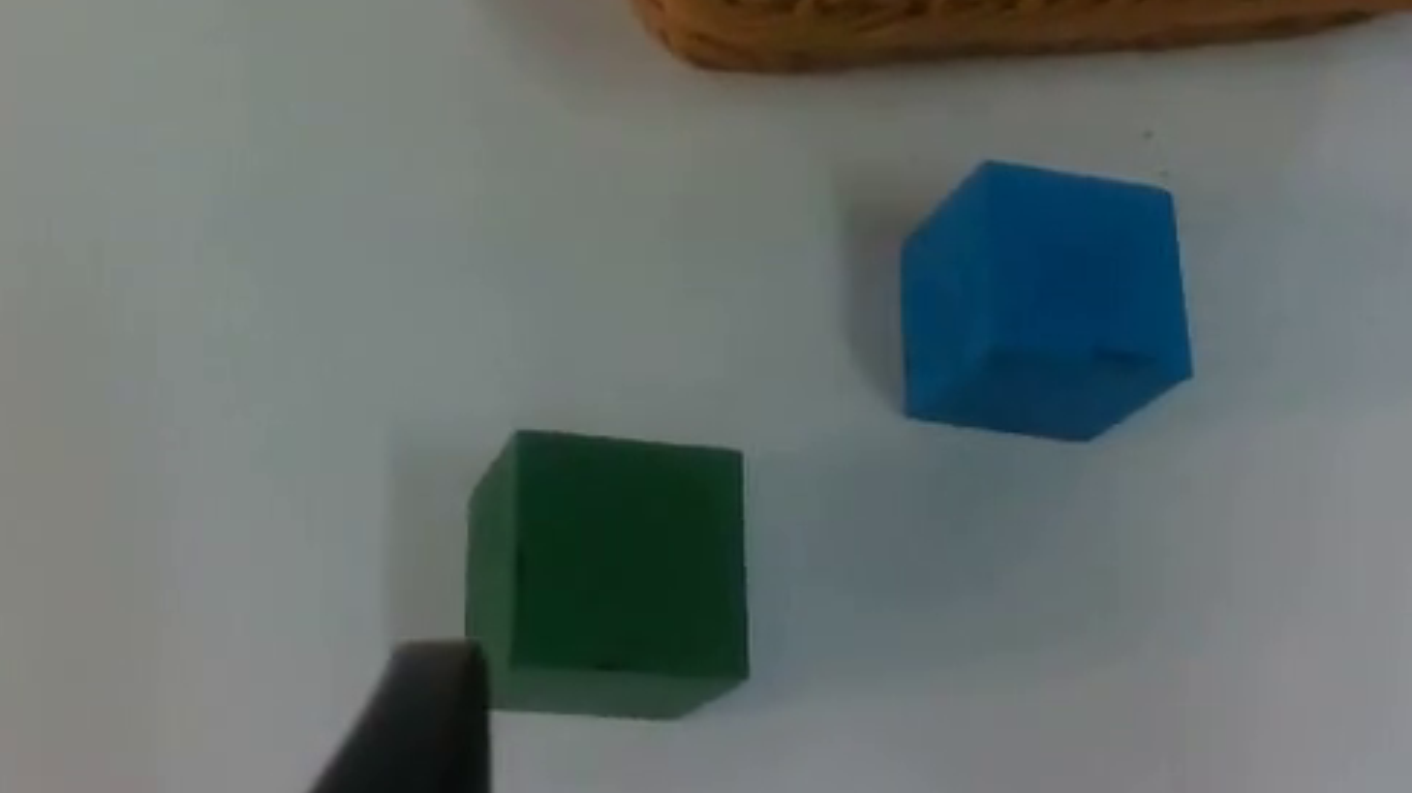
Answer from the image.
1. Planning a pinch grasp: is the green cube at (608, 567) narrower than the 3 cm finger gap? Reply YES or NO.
NO
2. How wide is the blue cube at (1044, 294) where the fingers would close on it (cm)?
6.7 cm
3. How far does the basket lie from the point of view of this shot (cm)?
40.7 cm
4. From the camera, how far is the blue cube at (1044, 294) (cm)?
41.1 cm
